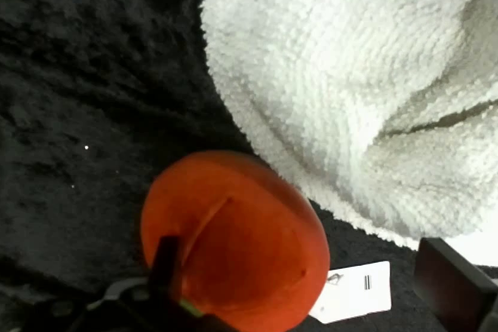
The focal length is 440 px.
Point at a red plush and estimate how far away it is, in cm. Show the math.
Position in the image: (222, 203)
Edge pixels: (155, 180), (315, 300)
Apparent span = √((315 − 155)² + (300 − 180)²) = 200 px
Physical span ≈ 8.0 cm
Depth = focal length × physical span / apparent span = 440 × 8.0 / 200 = 17.6 cm
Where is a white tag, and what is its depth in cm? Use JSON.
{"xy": [354, 295], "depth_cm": 24.5}
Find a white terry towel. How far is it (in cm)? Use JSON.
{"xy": [378, 67], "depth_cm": 16.1}
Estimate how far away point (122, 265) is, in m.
0.229
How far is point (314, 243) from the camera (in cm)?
16.5
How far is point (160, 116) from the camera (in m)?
0.197
